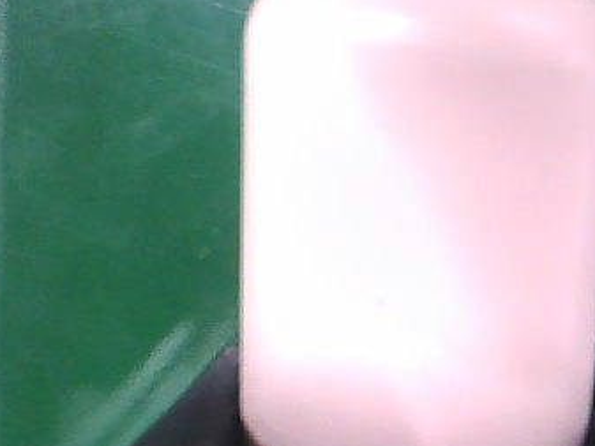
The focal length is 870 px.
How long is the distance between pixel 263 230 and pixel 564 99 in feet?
0.126

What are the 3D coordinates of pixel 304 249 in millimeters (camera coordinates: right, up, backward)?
(1, -3, -102)

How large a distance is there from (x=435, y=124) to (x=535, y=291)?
0.076ft

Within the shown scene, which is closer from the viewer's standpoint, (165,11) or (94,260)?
(165,11)

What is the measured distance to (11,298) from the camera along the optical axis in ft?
0.809

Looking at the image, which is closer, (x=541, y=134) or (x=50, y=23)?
(x=541, y=134)

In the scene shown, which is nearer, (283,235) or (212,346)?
(283,235)

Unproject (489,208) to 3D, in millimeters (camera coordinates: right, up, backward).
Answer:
(22, 2, -96)

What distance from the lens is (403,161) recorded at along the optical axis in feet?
0.315

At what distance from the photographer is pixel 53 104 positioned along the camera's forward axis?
8.79 inches

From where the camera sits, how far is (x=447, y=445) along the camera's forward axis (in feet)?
0.336

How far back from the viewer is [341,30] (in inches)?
3.74

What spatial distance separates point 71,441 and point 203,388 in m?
0.164

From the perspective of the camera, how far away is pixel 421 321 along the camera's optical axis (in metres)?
0.100

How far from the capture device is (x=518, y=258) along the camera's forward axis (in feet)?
0.321

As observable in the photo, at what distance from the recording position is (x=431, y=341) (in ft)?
0.328

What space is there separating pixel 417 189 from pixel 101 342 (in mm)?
167

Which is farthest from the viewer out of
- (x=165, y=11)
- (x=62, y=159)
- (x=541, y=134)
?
(x=62, y=159)

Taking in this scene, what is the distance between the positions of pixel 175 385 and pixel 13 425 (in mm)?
51

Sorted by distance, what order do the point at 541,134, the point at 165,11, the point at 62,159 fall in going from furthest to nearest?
the point at 62,159, the point at 165,11, the point at 541,134

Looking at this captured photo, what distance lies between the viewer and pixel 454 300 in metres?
0.099

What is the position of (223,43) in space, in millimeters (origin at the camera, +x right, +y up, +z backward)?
(-17, 42, -207)

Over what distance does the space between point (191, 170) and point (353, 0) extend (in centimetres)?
13.0
